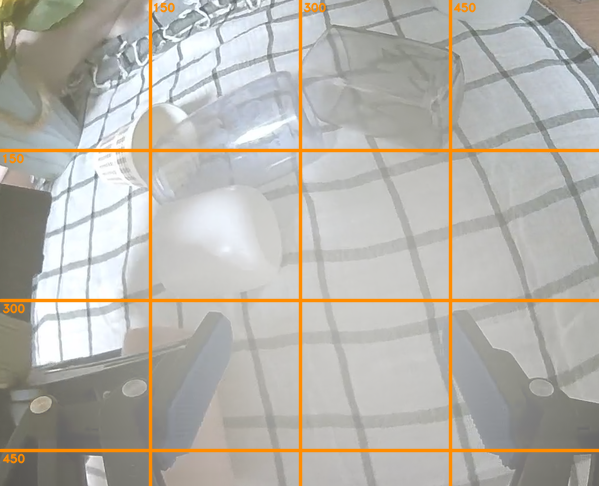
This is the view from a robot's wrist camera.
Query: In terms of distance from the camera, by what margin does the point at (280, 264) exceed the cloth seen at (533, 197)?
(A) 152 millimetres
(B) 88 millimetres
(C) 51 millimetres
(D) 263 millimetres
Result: (C) 51 millimetres
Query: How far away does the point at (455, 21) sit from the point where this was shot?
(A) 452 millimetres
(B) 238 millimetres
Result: (B) 238 millimetres
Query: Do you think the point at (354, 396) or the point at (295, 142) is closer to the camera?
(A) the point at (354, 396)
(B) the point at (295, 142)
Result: (A) the point at (354, 396)
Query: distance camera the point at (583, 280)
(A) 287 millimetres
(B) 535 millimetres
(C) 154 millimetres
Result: (C) 154 millimetres
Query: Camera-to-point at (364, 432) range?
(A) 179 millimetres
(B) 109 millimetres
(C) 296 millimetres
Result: (A) 179 millimetres
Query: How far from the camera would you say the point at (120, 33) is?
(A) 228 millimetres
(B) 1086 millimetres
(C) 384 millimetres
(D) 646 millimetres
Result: (C) 384 millimetres
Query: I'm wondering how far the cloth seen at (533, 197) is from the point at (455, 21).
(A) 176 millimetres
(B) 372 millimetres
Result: (A) 176 millimetres
